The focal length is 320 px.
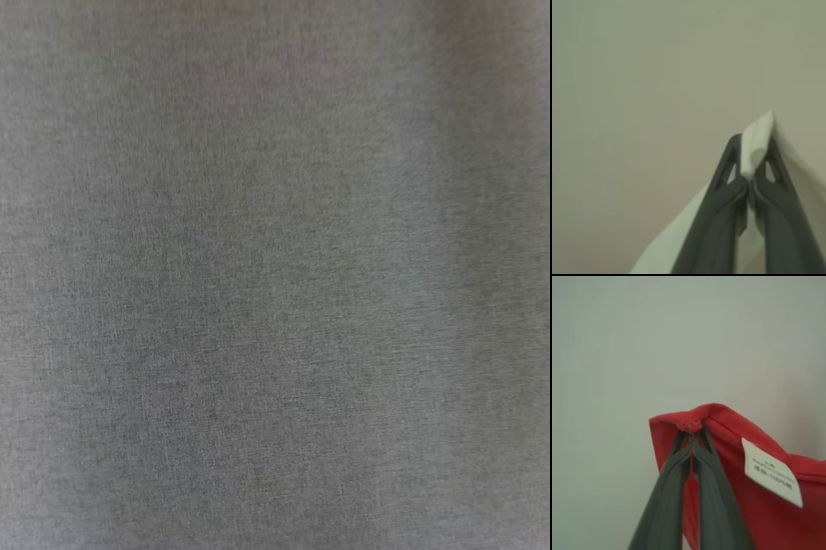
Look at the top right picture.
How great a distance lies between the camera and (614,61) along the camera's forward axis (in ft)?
1.30

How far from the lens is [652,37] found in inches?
14.54

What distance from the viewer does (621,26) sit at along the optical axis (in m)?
0.38

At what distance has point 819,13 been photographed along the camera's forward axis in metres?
0.30

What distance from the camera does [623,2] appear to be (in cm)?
36.8

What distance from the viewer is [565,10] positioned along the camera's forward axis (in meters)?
0.39

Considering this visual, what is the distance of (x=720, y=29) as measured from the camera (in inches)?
13.89
